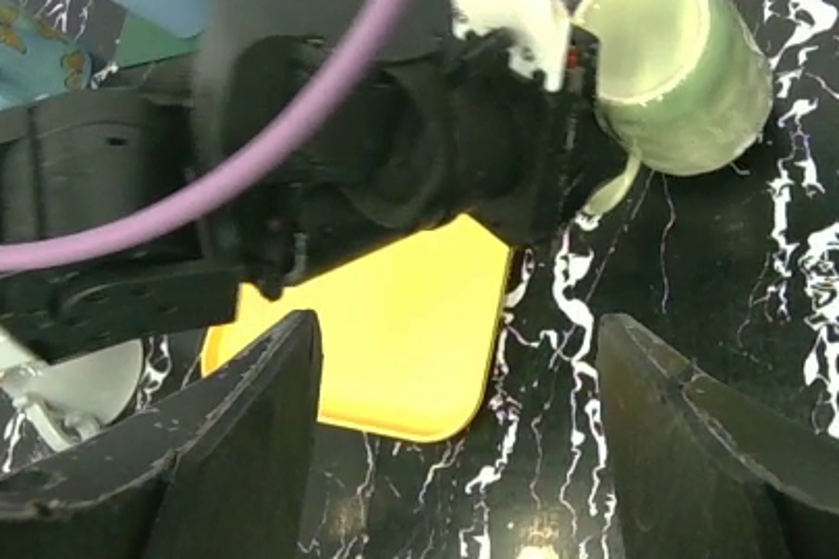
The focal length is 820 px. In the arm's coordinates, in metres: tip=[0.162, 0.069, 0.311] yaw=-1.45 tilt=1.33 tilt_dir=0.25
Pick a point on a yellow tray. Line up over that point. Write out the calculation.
Yellow tray: at (410, 312)
Where the gripper would land: (753, 494)
Error right in the picture ~ -0.192 m
Error up in the picture ~ 0.121 m
Picture right, in the arm's axes = (cos(yaw), sin(yaw)) = (cos(-1.45), sin(-1.45)) = (0.121, -0.993)
Picture up, in the arm's axes = (-sin(yaw), cos(yaw)) = (0.993, 0.121)
Move = error right * picture right + error up * picture up = -0.192 * (0.121, -0.993) + 0.121 * (0.993, 0.121) = (0.097, 0.205) m
Target = tip + move = (0.162, 0.069) + (0.097, 0.205) = (0.259, 0.274) m
Distance to move = sqrt(0.097**2 + 0.205**2) = 0.227 m
Lined up before the move (within 0.02 m)? 0.227 >= 0.02, so no
